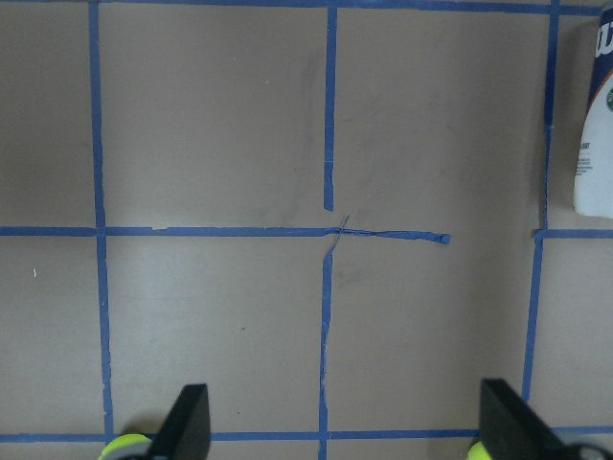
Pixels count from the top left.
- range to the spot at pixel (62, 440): 504 millimeters
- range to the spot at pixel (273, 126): 469 millimeters
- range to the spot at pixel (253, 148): 472 millimeters
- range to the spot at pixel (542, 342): 515 millimeters
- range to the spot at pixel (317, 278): 493 millimeters
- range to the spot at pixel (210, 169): 472 millimeters
